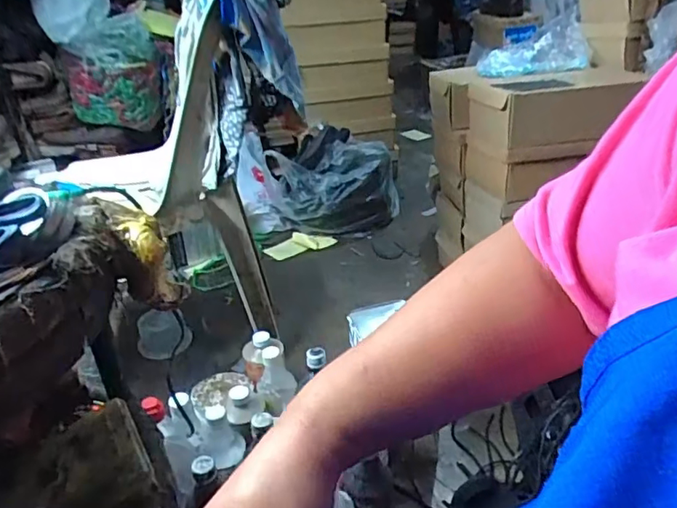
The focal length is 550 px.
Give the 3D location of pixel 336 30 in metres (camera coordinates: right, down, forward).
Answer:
(-0.007, -0.719, 1.779)

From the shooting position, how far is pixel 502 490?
0.727 m

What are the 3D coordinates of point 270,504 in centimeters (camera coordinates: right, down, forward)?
(-3.4, 12.4, 27.5)

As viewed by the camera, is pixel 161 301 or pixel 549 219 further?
pixel 161 301

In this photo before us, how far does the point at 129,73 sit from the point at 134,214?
4.065ft

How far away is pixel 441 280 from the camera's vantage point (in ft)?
1.103

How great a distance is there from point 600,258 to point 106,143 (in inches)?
65.83

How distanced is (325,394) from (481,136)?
884 millimetres

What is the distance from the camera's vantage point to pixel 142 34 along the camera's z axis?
152.9 cm

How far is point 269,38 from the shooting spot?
0.828 m

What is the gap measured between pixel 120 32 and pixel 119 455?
1.308m

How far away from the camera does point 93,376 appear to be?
0.692 m

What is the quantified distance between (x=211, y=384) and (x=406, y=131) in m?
1.727

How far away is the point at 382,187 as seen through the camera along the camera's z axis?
65.84 inches

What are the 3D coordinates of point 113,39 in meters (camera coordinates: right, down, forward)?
(-0.607, -0.580, 1.502)

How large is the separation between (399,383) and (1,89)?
1573 mm

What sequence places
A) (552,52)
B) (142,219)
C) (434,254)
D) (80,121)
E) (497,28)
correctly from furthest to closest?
1. (497,28)
2. (80,121)
3. (434,254)
4. (552,52)
5. (142,219)

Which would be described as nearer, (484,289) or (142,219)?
(484,289)

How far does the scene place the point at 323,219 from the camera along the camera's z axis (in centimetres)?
160.5

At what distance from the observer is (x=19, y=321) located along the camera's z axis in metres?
0.359

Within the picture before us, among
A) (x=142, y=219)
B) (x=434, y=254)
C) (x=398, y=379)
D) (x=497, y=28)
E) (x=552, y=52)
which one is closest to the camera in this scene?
(x=398, y=379)

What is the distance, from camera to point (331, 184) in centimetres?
160.1
